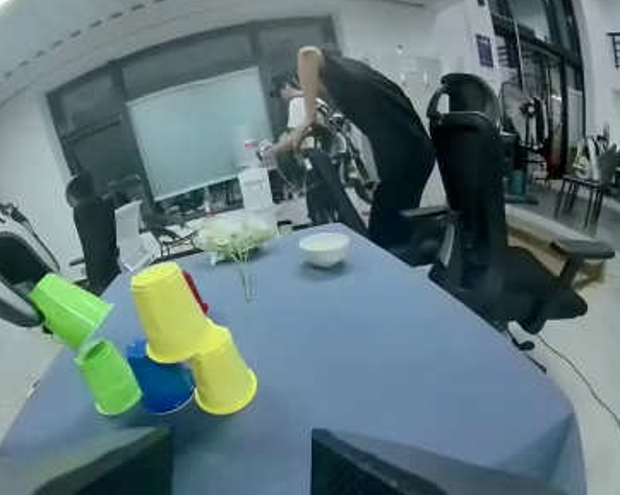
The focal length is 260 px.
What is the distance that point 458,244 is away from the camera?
0.939 meters

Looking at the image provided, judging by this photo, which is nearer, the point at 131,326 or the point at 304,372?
the point at 304,372

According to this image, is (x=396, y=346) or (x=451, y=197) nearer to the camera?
(x=396, y=346)

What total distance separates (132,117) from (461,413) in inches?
147.93

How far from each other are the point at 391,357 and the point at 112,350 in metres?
0.340

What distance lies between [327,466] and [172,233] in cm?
261.3

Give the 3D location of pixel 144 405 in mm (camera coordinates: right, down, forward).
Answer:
(-192, 184, 226)

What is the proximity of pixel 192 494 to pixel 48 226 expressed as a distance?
381.5cm

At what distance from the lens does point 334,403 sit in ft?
0.785

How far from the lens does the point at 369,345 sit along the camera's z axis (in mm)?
321

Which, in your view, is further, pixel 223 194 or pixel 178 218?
pixel 223 194

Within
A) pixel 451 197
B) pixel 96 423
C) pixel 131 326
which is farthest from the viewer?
pixel 451 197

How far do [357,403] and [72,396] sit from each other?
0.393 m

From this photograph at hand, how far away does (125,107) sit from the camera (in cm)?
255.0

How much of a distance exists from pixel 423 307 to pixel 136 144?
11.565 feet

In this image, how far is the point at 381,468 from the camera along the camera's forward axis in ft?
0.185

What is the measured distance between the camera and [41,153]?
2061mm

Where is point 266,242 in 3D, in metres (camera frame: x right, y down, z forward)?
(-0.111, -0.015, 0.667)

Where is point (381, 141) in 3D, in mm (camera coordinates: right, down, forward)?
(356, -522, 1300)

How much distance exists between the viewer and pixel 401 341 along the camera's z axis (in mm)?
321

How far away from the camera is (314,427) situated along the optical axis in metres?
0.213

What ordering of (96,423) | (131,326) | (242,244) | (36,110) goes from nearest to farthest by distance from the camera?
(96,423)
(131,326)
(242,244)
(36,110)

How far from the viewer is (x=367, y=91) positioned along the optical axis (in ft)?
3.974
